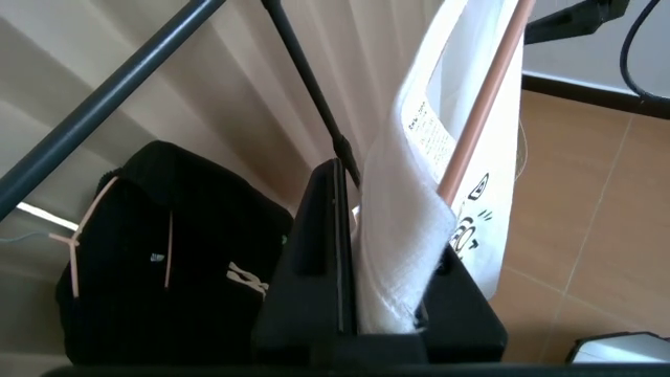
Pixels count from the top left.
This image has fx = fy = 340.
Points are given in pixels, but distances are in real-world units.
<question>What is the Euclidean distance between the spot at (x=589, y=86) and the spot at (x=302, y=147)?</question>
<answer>1261 mm</answer>
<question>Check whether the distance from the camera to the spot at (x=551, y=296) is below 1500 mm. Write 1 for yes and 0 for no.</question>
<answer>1</answer>
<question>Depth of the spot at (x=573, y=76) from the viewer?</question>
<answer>1381 mm</answer>
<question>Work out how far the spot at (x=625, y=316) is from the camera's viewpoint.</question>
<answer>1068 mm</answer>
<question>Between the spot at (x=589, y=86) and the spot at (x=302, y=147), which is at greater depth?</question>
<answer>the spot at (x=589, y=86)</answer>
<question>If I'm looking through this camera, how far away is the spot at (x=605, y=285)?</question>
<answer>1126 mm</answer>
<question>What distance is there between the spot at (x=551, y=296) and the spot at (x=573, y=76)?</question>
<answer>904 mm</answer>
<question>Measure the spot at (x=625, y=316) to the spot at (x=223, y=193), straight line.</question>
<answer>1298 mm</answer>
